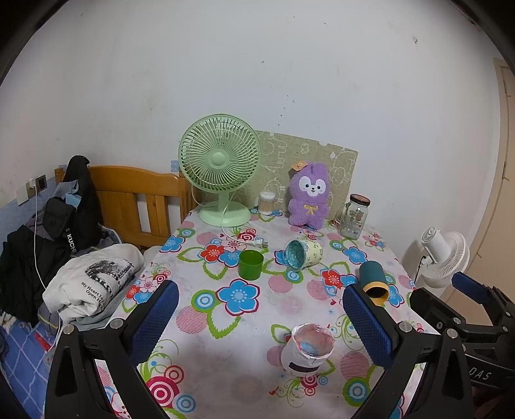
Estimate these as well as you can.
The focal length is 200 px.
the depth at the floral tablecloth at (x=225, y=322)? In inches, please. 12.3 inches.
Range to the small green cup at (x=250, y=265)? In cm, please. 39.4 centimetres.
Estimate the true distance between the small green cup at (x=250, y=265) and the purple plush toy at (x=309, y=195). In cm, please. 34.3 centimetres.
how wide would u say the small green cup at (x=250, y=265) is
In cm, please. 5.0 centimetres.
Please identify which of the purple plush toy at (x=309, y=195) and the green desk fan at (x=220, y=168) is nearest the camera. The green desk fan.
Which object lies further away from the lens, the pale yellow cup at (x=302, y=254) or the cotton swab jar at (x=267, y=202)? The cotton swab jar.
